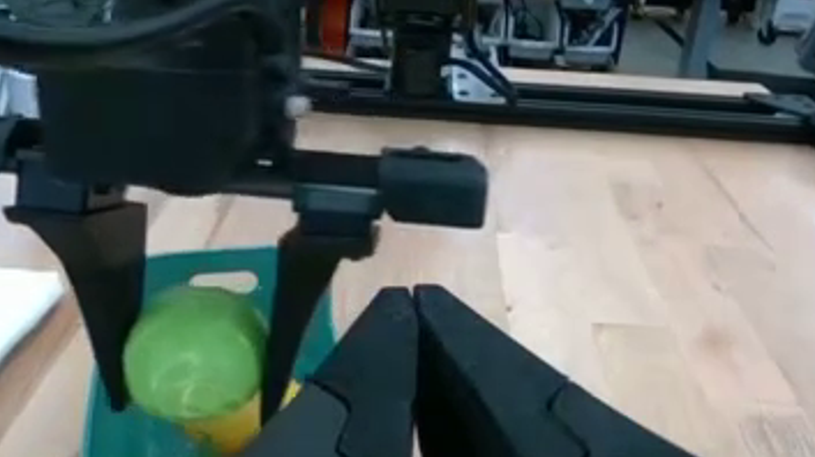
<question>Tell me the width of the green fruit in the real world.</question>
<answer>4.6 centimeters</answer>
